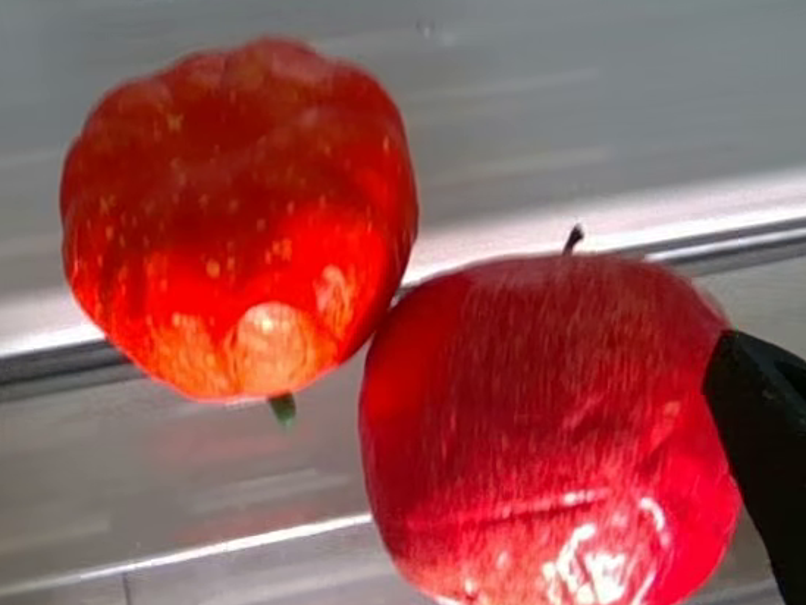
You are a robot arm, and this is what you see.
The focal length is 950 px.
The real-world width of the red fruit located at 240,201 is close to 0.07 meters.
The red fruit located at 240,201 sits 0.18 meters from the camera.
